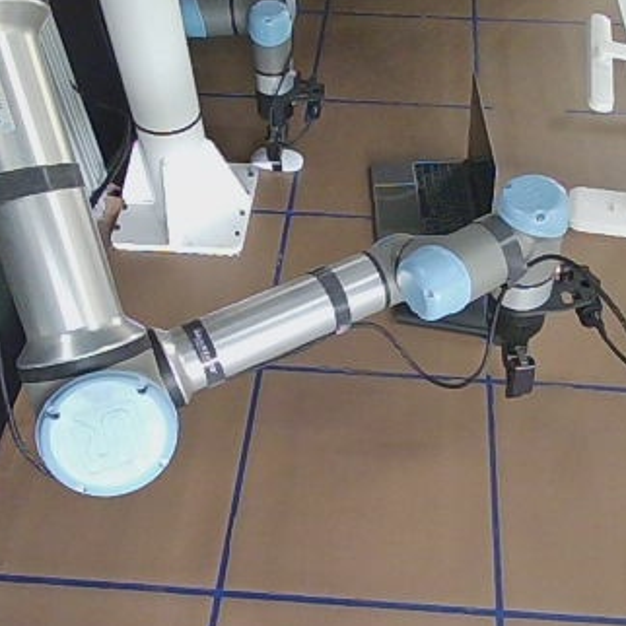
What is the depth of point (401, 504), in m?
1.103
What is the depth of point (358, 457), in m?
1.152
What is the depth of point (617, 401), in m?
1.215
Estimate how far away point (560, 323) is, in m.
1.314
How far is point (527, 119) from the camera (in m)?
1.687
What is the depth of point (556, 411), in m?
1.202
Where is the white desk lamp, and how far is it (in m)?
(593, 212), 1.450 m
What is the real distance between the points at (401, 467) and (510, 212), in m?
0.502
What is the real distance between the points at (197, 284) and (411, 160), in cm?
56.4
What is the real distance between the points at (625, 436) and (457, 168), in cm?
71.5
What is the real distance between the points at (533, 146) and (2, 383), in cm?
133.5
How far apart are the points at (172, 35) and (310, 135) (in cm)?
50.7
